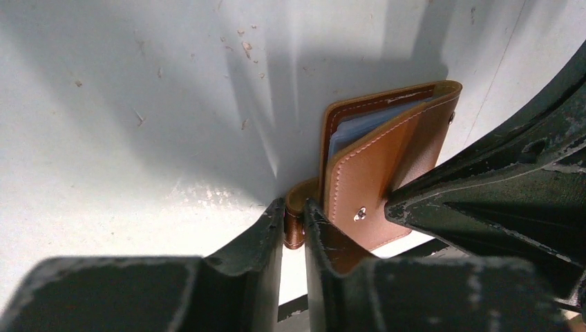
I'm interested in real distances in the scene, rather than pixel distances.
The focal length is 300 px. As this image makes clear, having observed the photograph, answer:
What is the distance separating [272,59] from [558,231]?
124 mm

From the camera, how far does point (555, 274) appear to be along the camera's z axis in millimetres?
115

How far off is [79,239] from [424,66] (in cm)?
16.3

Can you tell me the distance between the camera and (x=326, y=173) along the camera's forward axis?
133 mm

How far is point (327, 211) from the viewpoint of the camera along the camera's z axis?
0.14 metres

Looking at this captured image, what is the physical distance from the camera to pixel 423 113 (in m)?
0.13

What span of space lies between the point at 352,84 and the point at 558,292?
11.4 cm

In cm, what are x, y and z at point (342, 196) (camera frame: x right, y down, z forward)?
(2.2, 1.4, 14.1)

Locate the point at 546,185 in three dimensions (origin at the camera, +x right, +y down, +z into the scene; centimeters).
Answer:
(9.0, 0.7, 10.5)

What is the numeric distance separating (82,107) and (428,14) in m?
0.13

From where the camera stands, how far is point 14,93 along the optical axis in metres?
0.08

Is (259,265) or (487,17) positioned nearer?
(259,265)

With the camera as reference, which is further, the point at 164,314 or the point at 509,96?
the point at 509,96

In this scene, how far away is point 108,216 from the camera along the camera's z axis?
0.12 metres

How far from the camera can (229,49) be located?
0.10 meters

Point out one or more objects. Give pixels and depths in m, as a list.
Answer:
- grey-blue inner pockets (352, 131): 0.129 m

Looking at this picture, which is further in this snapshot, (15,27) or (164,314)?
(15,27)

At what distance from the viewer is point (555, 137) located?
0.295 feet
